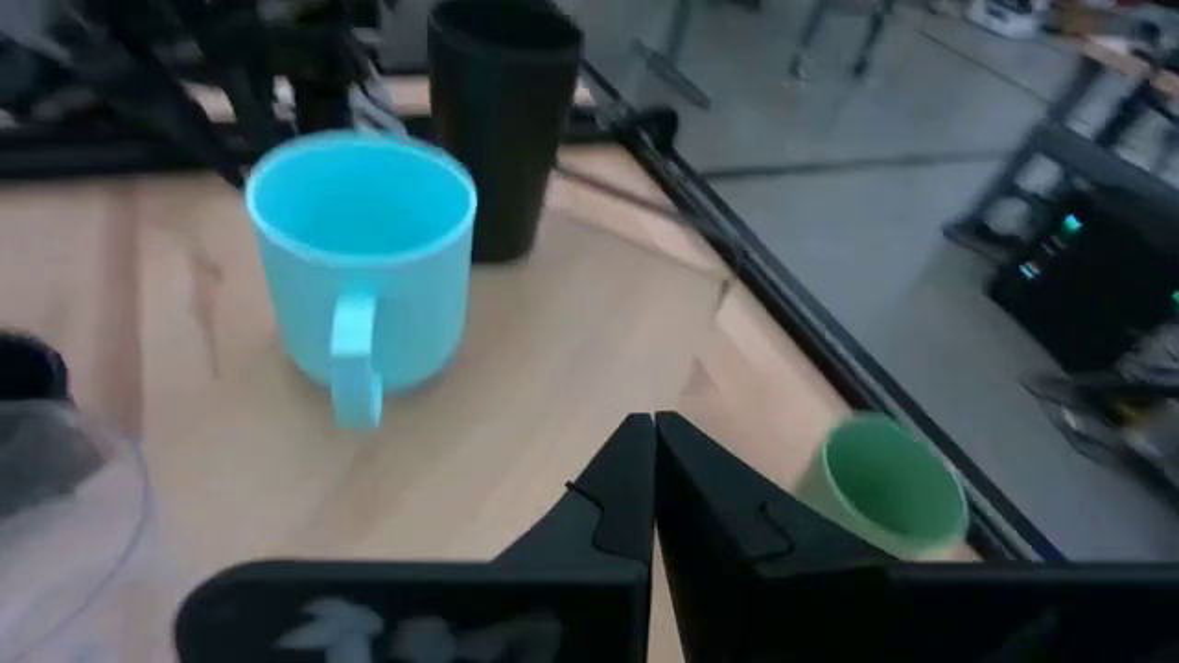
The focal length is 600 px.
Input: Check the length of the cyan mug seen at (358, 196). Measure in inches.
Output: Estimated 4.5 in.
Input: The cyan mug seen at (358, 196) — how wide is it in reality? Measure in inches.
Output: Approximately 3.1 in.
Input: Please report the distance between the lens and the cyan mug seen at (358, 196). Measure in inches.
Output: Estimated at 10.8 in.
